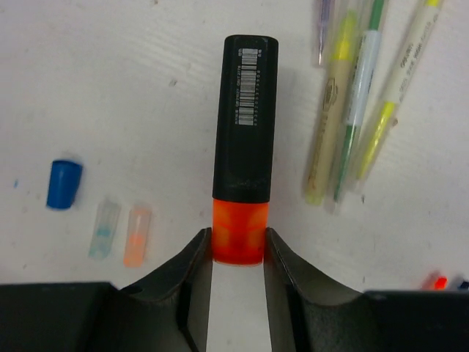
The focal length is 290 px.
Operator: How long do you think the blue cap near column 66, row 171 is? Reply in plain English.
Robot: Best guess, 3.2 cm.
